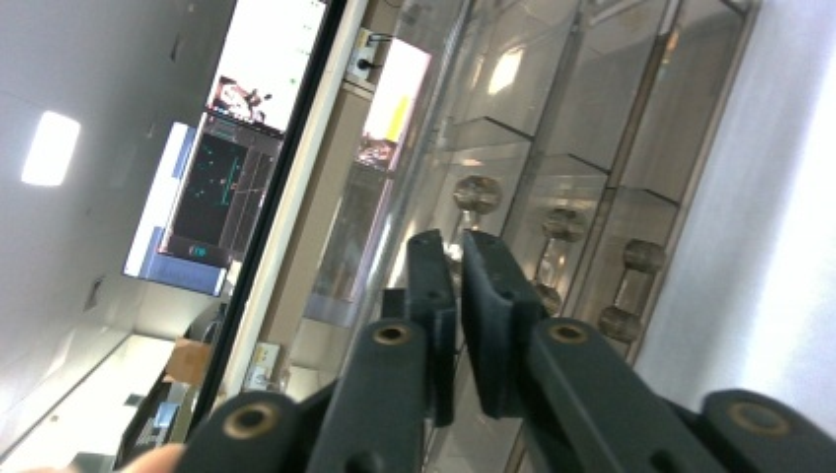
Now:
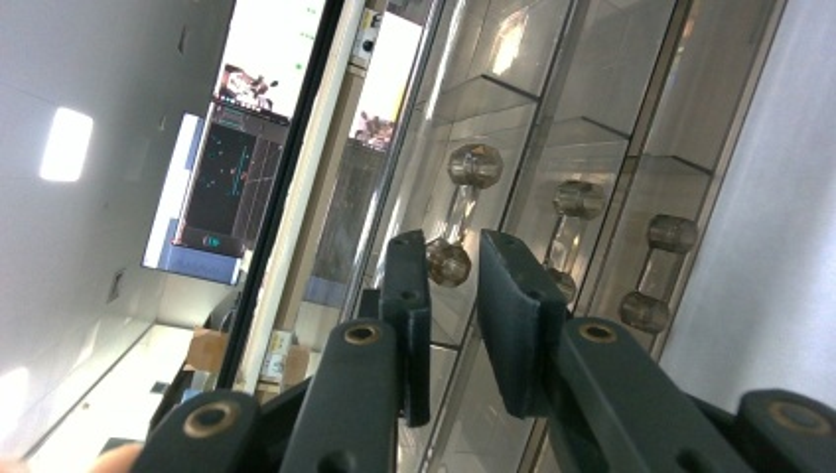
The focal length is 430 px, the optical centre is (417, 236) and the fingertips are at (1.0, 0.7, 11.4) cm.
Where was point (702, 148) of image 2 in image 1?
[671, 183]
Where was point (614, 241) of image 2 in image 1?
[594, 261]
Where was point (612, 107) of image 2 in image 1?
[594, 145]
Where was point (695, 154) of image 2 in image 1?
[664, 188]
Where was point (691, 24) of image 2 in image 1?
[662, 72]
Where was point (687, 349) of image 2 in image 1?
[656, 357]
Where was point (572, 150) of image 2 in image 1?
[560, 180]
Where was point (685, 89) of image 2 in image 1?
[657, 130]
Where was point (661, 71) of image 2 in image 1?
[637, 115]
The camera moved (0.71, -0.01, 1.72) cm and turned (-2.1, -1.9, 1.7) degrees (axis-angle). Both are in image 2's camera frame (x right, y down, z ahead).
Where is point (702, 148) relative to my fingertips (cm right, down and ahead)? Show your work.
Same point in image 1: (671, 183)
Lens distortion: small
With the camera's turn undone = (671, 183) rotated by (2.1, 1.9, -1.7) degrees = (690, 158)
Parallax in x = 690 − 702 = -12 px
Pixels from centre = 690 − 417 = 273 px
Depth = (focal length × move right − pixels from centre × move ahead) ÷ parallax = (430 × 0.71 − 273 × 1.72) ÷ (-12) = (305.3 − 469.56) ÷ (-12) = -164.26 ÷ (-12) = 13.7 cm
Right of the camera ≈ 9.2 cm
Down from the camera ≈ -2.9 cm
Offset = (right, down, depth) − fingertips = (9.2, -2.9, 13.7) − (1.0, 0.7, 11.4) = (8.2, -3.6, 2.3) cm
If I closed now, would that point be between the fingertips? no
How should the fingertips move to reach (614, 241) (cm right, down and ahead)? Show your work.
Same point in image 1: (594, 261)
Lens distortion: small
With the camera's turn undone = (594, 261) rotated by (2.1, 1.9, -1.7) degrees = (611, 240)
Parallax in x = 611 − 614 = -3 px, too small to triangulate
Estimated depth ≈ 11.7 cm
Right of the camera = (x − centre x) × depth ÷ focal length = (614 − 417) × 11.7 ÷ 430 = 5.4 cm
Down from the camera = (y − centre y) × depth ÷ focal length = (241 − 236) × 11.7 ÷ 430 = 0.1 cm
Offset = (right, down, depth) − fingertips = (5.4, 0.1, 11.7) − (1.0, 0.7, 11.4) = (4.4, -0.6, 0.3) cm
If I closed now, would that point be between the fingertips? maybe
